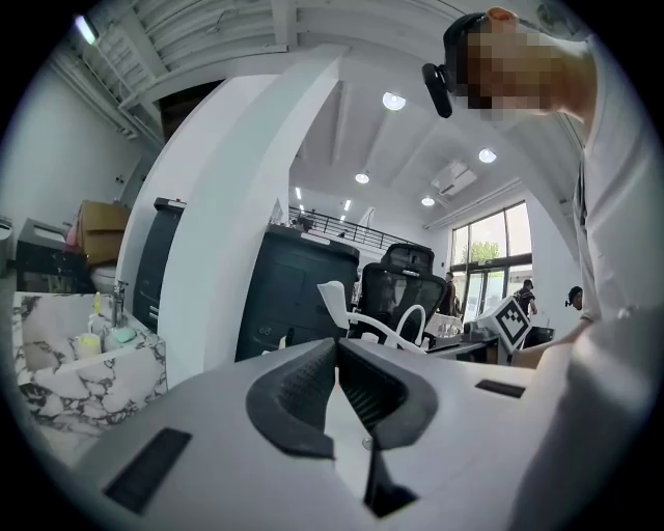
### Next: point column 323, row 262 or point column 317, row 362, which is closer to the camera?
Point column 317, row 362.

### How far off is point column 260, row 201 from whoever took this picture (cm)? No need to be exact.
51 cm.

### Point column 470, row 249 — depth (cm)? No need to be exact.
461 cm.

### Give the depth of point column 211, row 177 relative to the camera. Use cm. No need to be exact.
40 cm.

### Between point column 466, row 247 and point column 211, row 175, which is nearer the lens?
Point column 211, row 175.

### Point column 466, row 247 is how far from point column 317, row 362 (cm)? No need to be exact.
693 cm.

